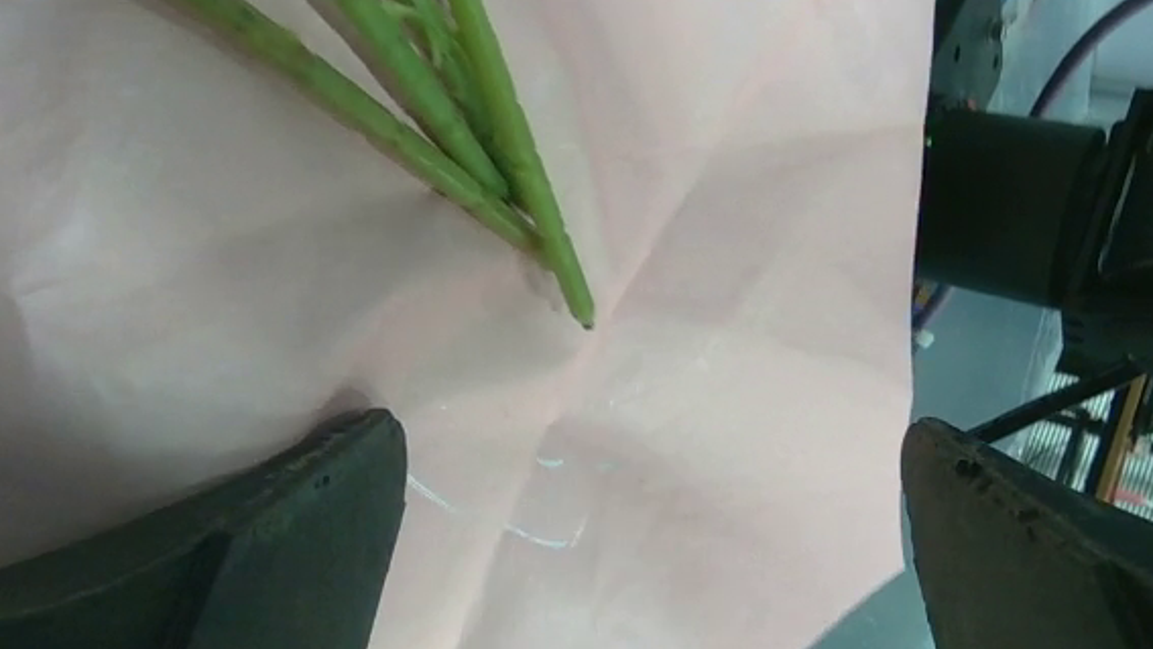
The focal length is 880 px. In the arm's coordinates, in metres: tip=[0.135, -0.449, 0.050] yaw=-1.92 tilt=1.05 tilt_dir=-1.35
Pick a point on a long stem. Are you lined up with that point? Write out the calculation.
Long stem: pixel (517, 153)
Where the gripper would land if lowered straight down: (495, 372)
Offset right in the image ≈ -0.001 m
Offset up in the image ≈ 0.043 m
Image right, in the arm's axes = (cos(yaw), sin(yaw)) = (cos(-1.92), sin(-1.92)) = (-0.342, -0.940)
Image up, in the arm's axes = (-sin(yaw), cos(yaw)) = (0.940, -0.342)
Move = offset right * image right + offset up * image up = -0.001 * (-0.342, -0.940) + 0.043 * (0.940, -0.342) = (0.041, -0.014) m
Goal = tip + move = (0.135, -0.449) + (0.041, -0.014) = (0.176, -0.463) m
Length of the move = sqrt(0.041^2 + (-0.014)^2) = 0.043 m
Lined up (within 0.02 m)? 0.043 >= 0.02, so no
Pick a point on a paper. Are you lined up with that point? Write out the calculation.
Paper: pixel (129, 269)
Where the gripper would land if lowered straight down: (495, 372)
Offset right in the image ≈ -0.060 m
Offset up in the image ≈ 0.038 m
Image right, in the arm's axes = (cos(yaw), sin(yaw)) = (cos(-1.92), sin(-1.92)) = (-0.342, -0.940)
Image up, in the arm's axes = (-sin(yaw), cos(yaw)) = (0.940, -0.342)
Move = offset right * image right + offset up * image up = -0.060 * (-0.342, -0.940) + 0.038 * (0.940, -0.342) = (0.056, 0.043) m
Goal = tip + move = (0.135, -0.449) + (0.056, 0.043) = (0.191, -0.406) m
Length of the move = sqrt(0.056^2 + 0.043^2) = 0.071 m
Lined up (within 0.02 m)? 0.071 >= 0.02, so no
